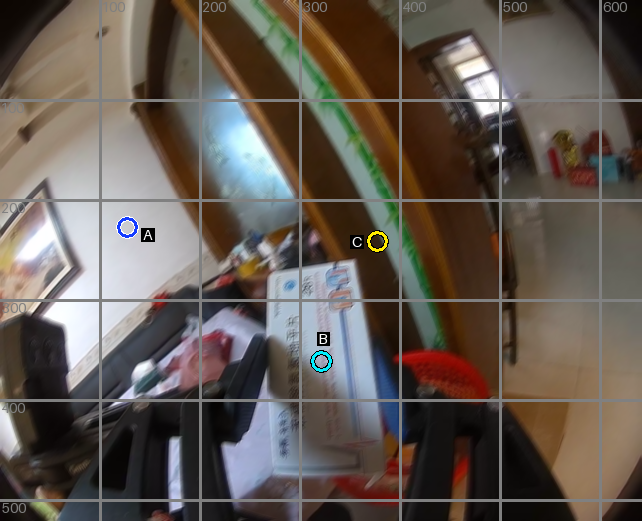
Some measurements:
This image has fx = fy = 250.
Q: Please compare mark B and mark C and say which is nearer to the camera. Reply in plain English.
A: Mark B is nearer.
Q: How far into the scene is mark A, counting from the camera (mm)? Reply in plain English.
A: It's about 1631 millimeters away.
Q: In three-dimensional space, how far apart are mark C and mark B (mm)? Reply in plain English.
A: roughly 561 millimeters
